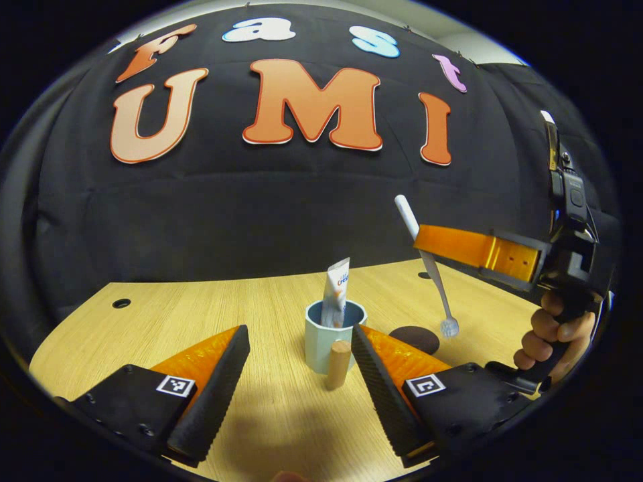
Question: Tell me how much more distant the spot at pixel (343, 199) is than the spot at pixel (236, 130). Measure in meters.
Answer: 0.100 m

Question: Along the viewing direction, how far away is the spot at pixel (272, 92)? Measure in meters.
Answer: 0.335 m

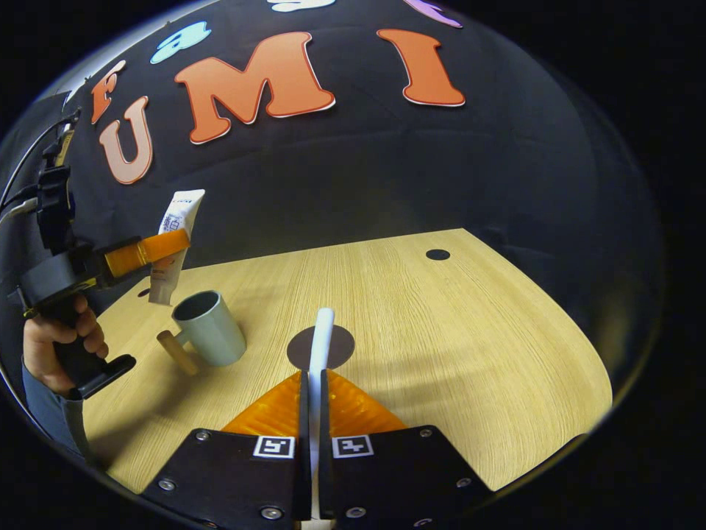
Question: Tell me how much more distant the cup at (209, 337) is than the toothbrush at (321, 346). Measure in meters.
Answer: 0.088 m

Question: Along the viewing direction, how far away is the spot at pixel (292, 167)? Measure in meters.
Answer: 0.484 m

